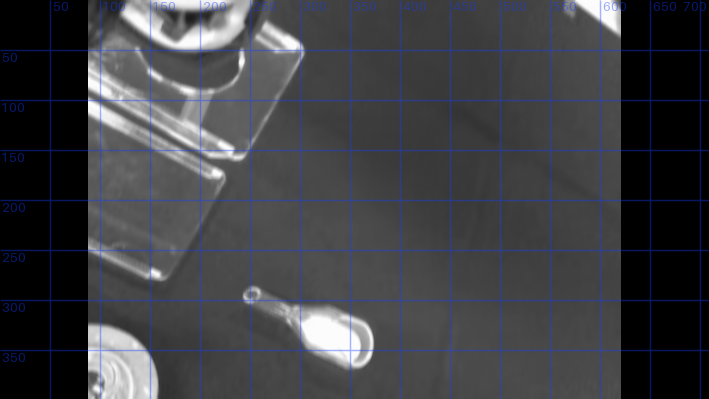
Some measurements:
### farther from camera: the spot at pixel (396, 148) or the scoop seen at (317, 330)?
spot at pixel (396, 148)

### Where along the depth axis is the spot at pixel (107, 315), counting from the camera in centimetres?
33.0

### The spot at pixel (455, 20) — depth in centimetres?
61.2

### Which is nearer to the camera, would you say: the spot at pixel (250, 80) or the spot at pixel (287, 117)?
spot at pixel (250, 80)

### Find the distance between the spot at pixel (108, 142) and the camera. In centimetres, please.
36.9

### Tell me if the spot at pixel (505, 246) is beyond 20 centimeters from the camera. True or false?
true

